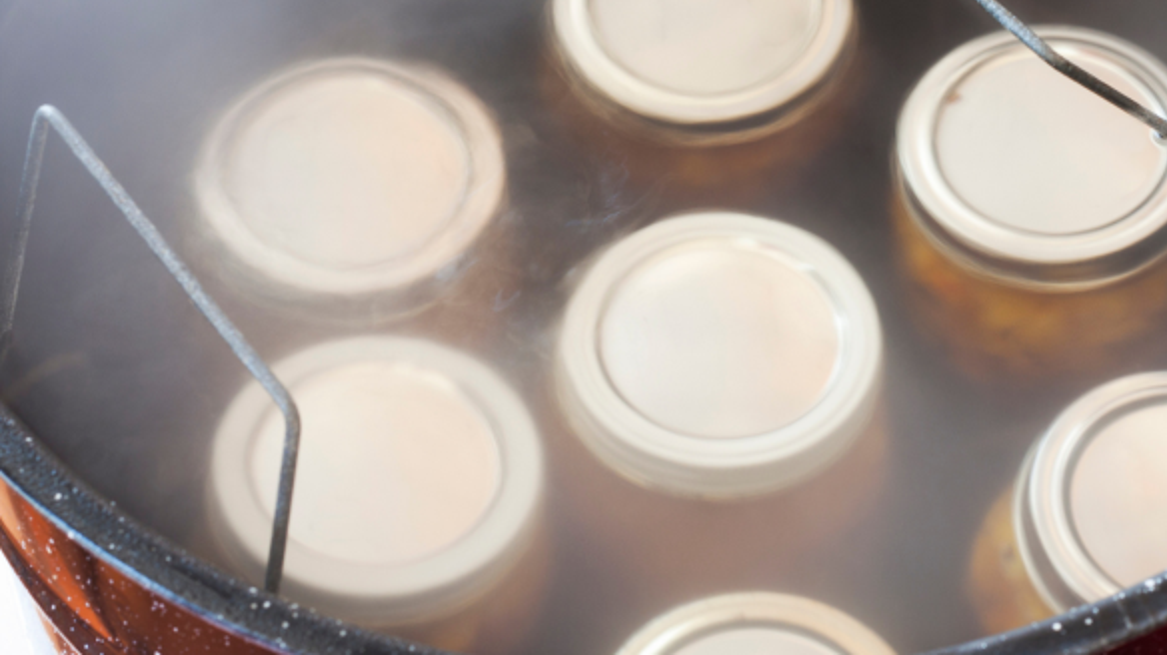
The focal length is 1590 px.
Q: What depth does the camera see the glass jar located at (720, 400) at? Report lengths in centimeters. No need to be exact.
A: 35 cm
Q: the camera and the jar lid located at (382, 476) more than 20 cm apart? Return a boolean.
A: true
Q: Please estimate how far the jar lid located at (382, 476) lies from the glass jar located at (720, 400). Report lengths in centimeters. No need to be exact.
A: 7 cm
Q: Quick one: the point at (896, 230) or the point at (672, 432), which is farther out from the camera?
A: the point at (896, 230)
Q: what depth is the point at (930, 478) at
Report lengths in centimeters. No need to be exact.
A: 37 cm
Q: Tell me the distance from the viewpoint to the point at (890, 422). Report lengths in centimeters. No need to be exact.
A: 38 cm
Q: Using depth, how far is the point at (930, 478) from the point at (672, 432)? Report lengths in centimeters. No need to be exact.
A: 6 cm
